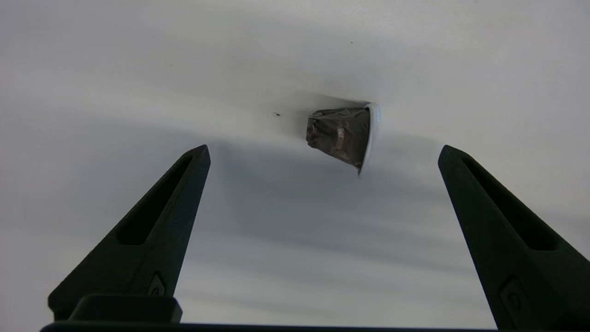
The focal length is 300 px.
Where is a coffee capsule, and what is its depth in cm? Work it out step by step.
Pixel: (341, 135)
Opposite edges: (308, 122), (373, 142)
Span in the image = √((373 - 308)² + (142 - 122)²) = 68 px
Real span ≈ 2.6 cm
Distance = focal length × real span / span in the image = 300 × 2.6 / 68 = 11.5 cm
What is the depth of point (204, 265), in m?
0.177
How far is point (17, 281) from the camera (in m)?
0.184
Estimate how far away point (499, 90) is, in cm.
12.5
